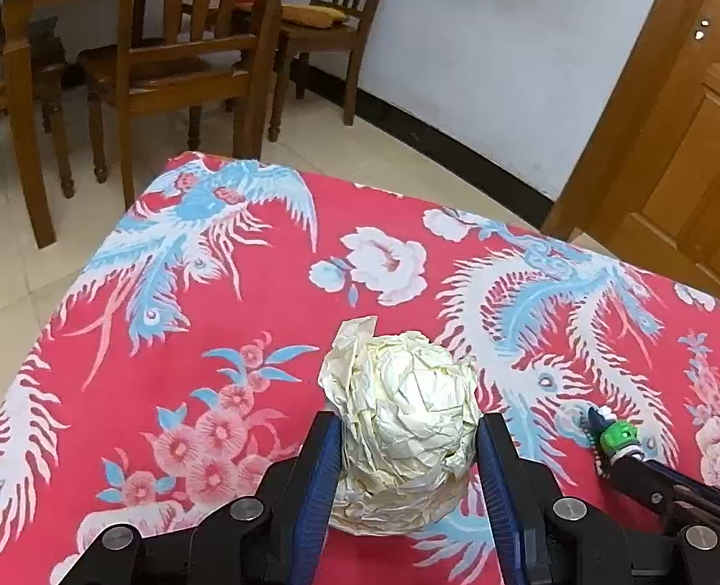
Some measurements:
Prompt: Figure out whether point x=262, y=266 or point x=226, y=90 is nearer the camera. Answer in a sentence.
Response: Comparing how far point x=226, y=90 and point x=262, y=266 are from the camera, the nearer is point x=262, y=266.

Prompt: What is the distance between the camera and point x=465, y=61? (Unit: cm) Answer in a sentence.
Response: The distance from the camera to point x=465, y=61 is 144.0 cm.

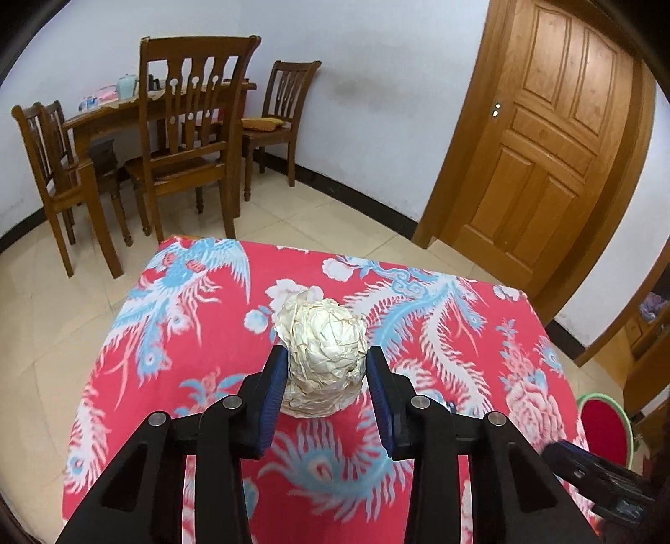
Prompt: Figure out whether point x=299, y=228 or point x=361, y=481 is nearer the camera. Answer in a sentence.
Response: Comparing how far point x=361, y=481 and point x=299, y=228 are from the camera, the nearer is point x=361, y=481.

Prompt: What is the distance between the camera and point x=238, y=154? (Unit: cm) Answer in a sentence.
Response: The distance from the camera to point x=238, y=154 is 107.0 cm.

